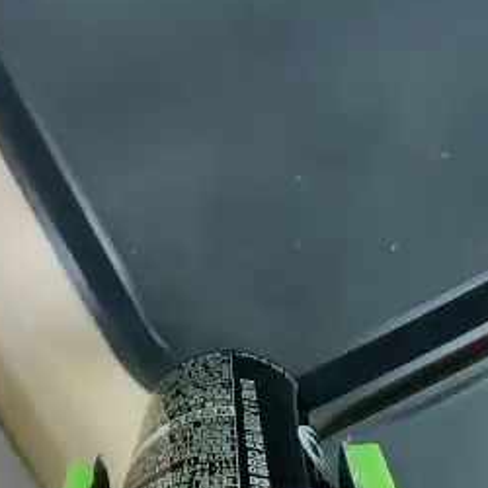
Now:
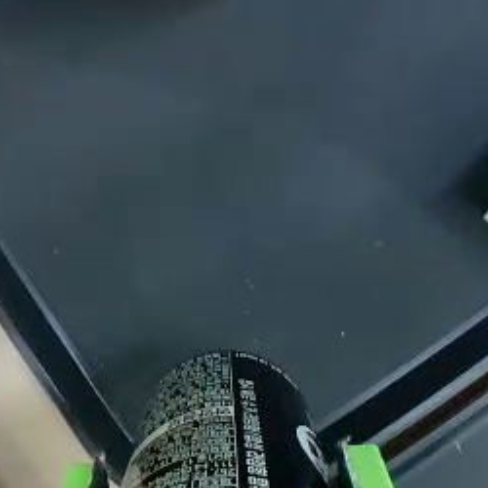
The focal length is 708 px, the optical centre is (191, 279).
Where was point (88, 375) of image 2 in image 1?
[115, 262]
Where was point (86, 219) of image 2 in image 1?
[129, 92]
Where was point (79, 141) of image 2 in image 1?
[128, 7]
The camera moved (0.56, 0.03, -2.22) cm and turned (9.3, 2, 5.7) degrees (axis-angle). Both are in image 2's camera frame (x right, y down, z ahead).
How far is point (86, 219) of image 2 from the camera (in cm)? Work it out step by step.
Match in image 1: (129, 92)
Lens distortion: small
Without the rotation = (129, 92) rotated by (-9.3, -2, -5.7) degrees = (94, 218)
Shift in x = 94 − 86 = 8 px, too small to triangulate
Depth ≈ 27.3 cm
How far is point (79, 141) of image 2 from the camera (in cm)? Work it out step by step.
Match in image 1: (128, 7)
Lens distortion: too large to triangulate
Depth ≈ 27.2 cm
